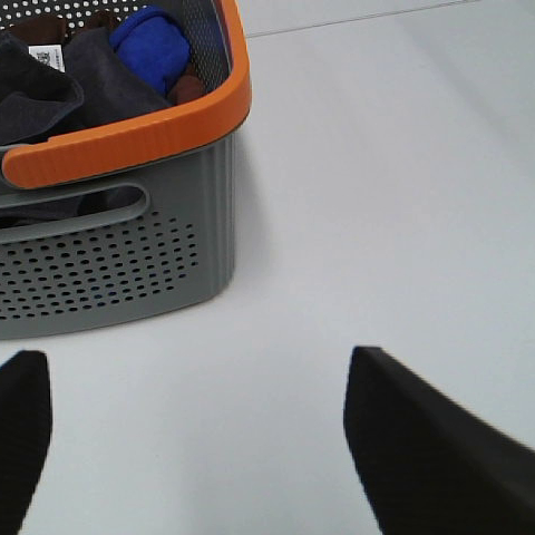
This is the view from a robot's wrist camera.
left/right + up/down from the tool axis to the small white tag
(A) right: 11 cm, up: 6 cm (B) right: 11 cm, down: 6 cm (C) left: 11 cm, down: 6 cm (D) left: 11 cm, up: 6 cm
D
What's the straight-line gap from fingertip to the dark towel at 115,95?
(A) 42 cm (B) 24 cm
A
Given the gripper's current pointing direction, how far ahead of the fingertips is the grey perforated basket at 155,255?
(A) 24 cm (B) 13 cm (C) 47 cm (D) 91 cm
A
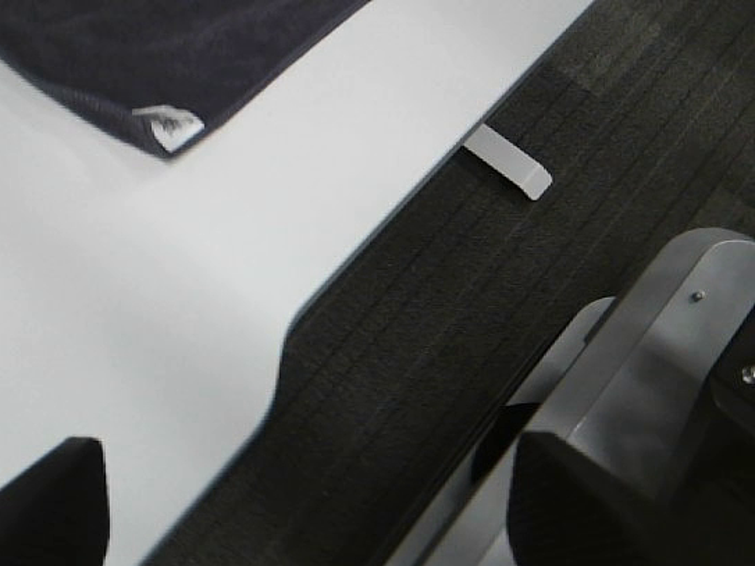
left/right + up/down from the tool axis to the dark towel at 157,73
(A) left: 8 cm, up: 6 cm (B) left: 8 cm, down: 6 cm (C) right: 8 cm, down: 6 cm (D) right: 8 cm, up: 6 cm
A
What's the straight-line gap from fingertip to the small white tag?
(A) 30 cm (B) 10 cm (C) 17 cm (D) 6 cm
A
Given the gripper's current pointing direction, how far ahead of the fingertips is the dark towel at 157,73?
(A) 10 cm (B) 31 cm (C) 57 cm (D) 17 cm
B
